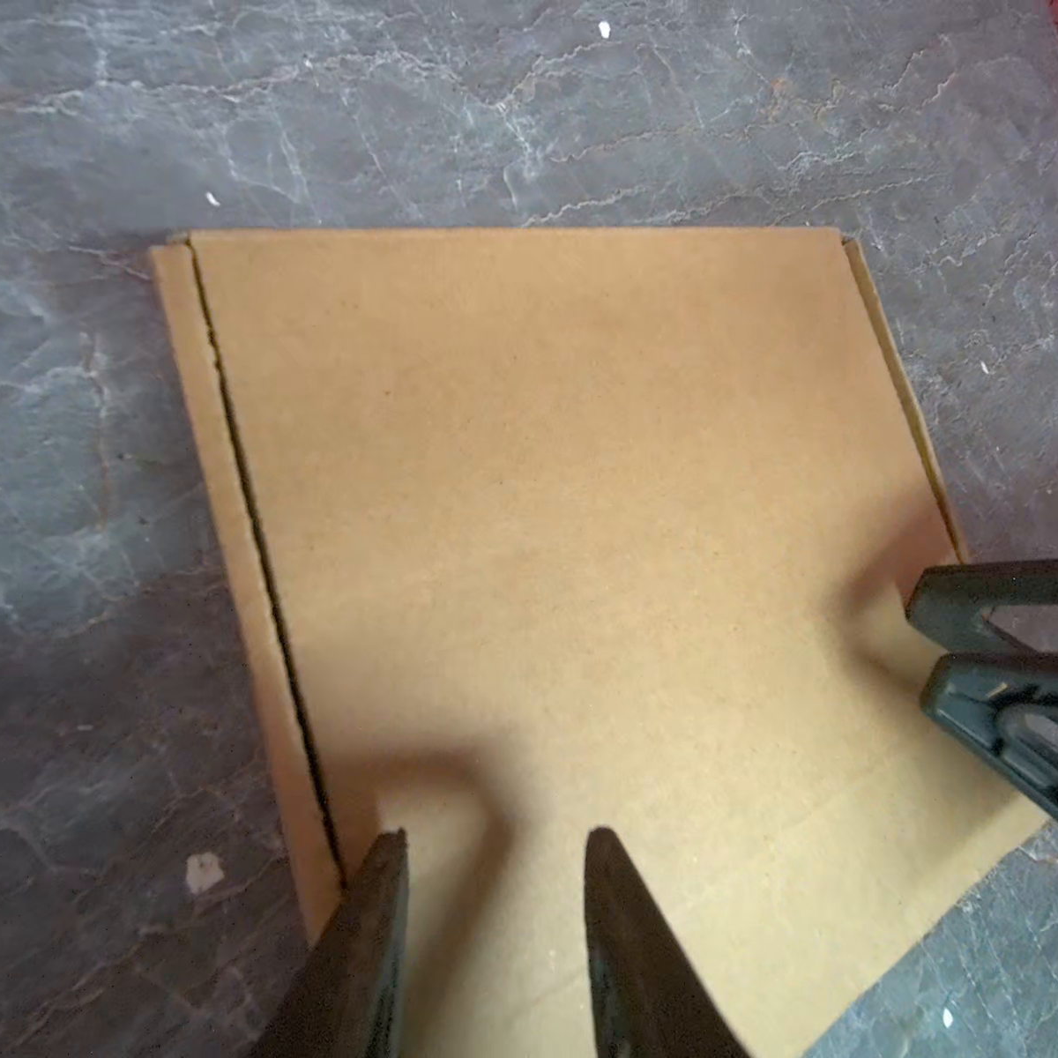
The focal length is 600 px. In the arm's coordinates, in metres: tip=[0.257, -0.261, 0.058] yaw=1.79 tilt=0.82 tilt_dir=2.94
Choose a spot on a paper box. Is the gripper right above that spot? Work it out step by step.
Paper box: at (571, 477)
Where the gripper would land: (464, 853)
Offset right in the image ≈ 0.024 m
Offset up in the image ≈ 0.067 m
Image right, in the arm's axes = (cos(yaw), sin(yaw)) = (cos(1.79), sin(1.79)) = (-0.217, 0.976)
Image up, in the arm's axes = (-sin(yaw), cos(yaw)) = (-0.976, -0.217)
Move = offset right × image right + offset up × image up = 0.024 × (-0.217, 0.976) + 0.067 × (-0.976, -0.217) = (-0.071, 0.009) m
Target = tip + move = (0.257, -0.261) + (-0.071, 0.009) = (0.186, -0.252) m
Distance to move = √((-0.071)² + 0.009²) = 0.072 m
Lined up (within 0.02 m)? 0.072 ≥ 0.02, so no
